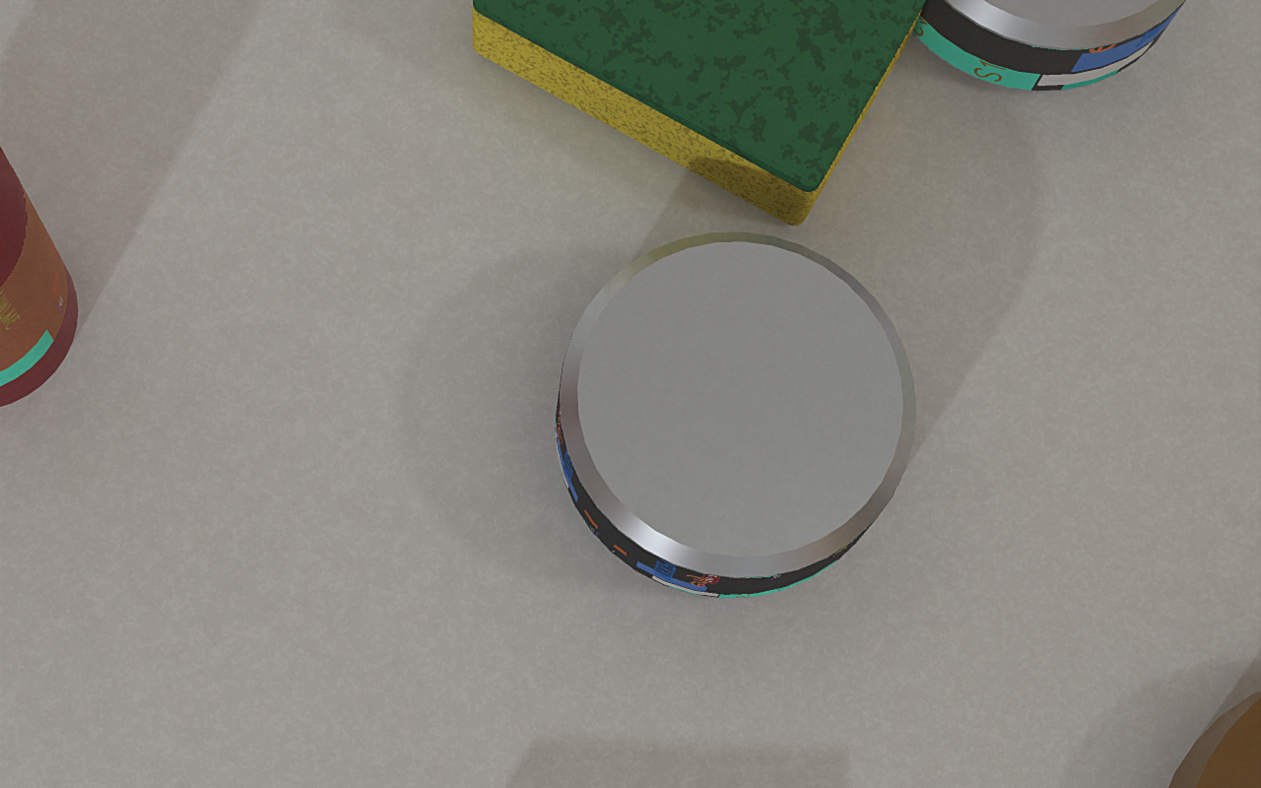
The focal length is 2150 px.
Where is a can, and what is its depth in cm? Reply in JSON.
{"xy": [733, 414], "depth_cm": 50.3}
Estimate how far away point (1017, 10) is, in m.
0.537
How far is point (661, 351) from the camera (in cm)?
50.6
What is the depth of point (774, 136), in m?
0.528
